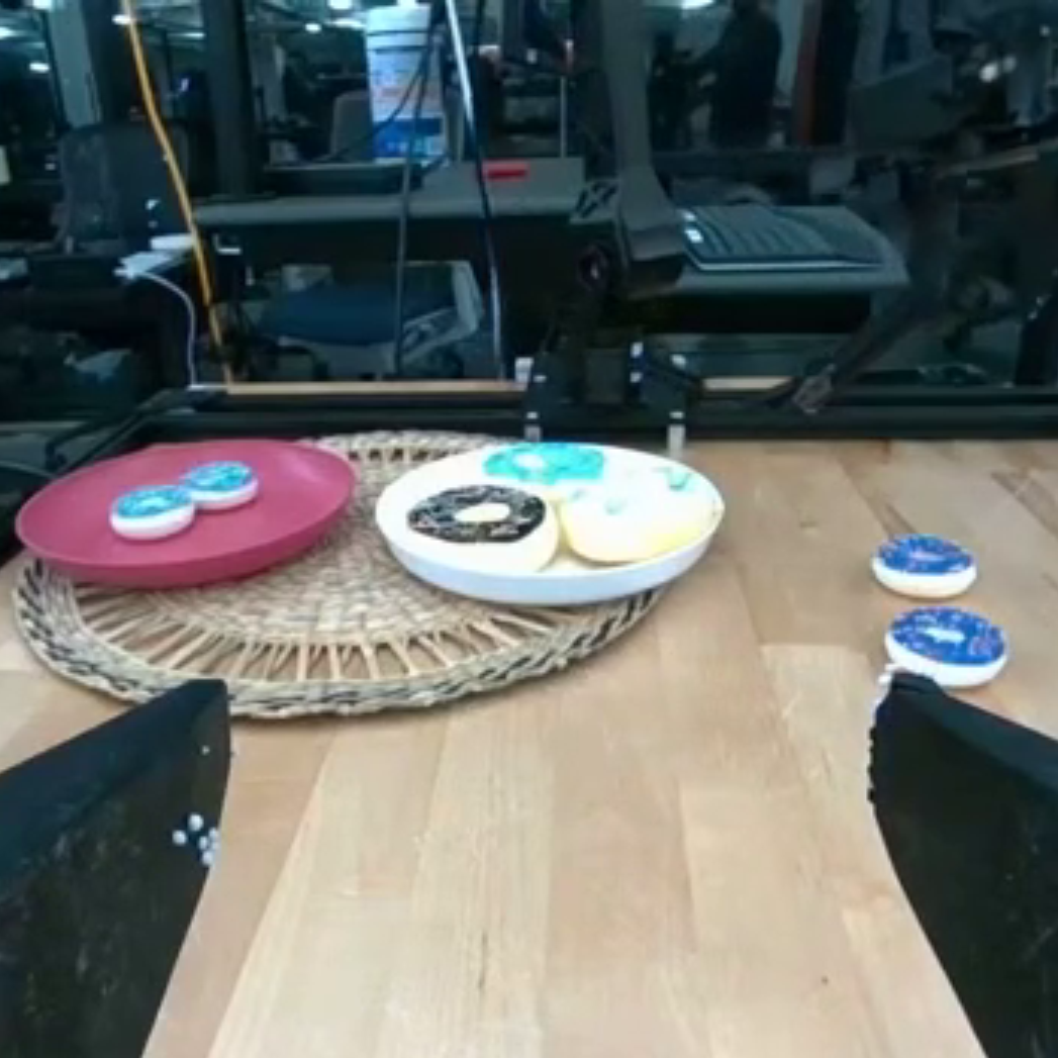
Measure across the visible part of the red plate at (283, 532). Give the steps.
True span ~ 19.5 cm
Edges: (19, 513), (347, 513)
Span in pixels = 347 - 19 = 328 px
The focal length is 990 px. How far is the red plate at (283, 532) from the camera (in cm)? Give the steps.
Depth = focal length * true span / span in pixels = 990 * 19.5 / 328 = 58.9 cm
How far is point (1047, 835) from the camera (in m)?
0.078
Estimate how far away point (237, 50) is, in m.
1.073
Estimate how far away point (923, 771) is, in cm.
9.5
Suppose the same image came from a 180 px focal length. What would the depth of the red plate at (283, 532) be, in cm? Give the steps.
Depth = focal length * true span / span in pixels = 180 * 19.5 / 328 = 10.7 cm
